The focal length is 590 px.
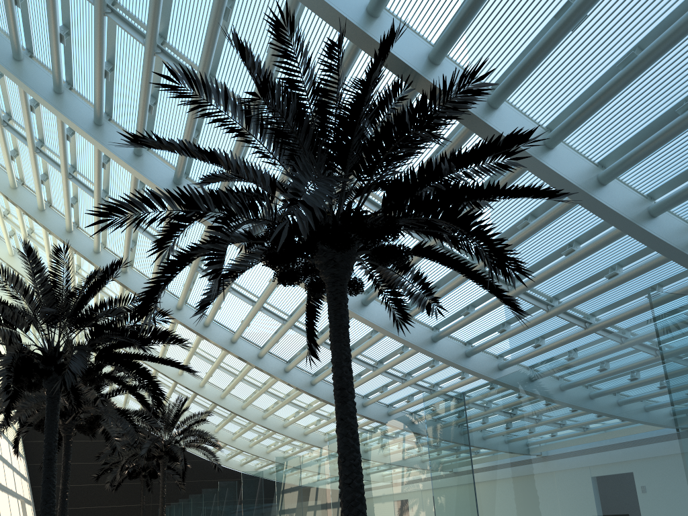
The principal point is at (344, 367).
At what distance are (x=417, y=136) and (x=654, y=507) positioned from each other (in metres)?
3.67

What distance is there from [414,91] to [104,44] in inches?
228

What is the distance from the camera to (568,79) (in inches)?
1089

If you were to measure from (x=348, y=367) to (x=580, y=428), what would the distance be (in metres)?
2.60

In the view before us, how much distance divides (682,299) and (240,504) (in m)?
13.8

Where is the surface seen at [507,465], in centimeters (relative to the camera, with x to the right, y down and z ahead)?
(158, 95, 565)

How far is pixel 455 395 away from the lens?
20.8 feet

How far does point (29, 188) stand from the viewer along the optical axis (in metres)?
17.3

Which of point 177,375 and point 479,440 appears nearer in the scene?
point 479,440

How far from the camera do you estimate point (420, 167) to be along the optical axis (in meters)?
7.05

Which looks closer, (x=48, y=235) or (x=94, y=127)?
(x=94, y=127)

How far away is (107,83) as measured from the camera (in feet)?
37.5

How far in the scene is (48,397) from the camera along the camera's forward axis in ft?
34.6

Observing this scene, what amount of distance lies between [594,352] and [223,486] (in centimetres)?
1323

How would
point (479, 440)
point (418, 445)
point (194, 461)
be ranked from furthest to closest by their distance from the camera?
point (194, 461), point (418, 445), point (479, 440)

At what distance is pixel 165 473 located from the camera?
23519 millimetres

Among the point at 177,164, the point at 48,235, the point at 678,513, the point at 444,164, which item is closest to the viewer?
the point at 678,513

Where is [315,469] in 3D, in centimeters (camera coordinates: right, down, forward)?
(-52, 185, 1060)

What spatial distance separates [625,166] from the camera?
7796 mm

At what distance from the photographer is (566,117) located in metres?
7.90

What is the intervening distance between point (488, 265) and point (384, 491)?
3.58 m

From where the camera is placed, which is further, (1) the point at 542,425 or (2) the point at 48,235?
(2) the point at 48,235

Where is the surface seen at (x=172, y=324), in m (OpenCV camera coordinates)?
(-5.64, -1.38, 19.24)
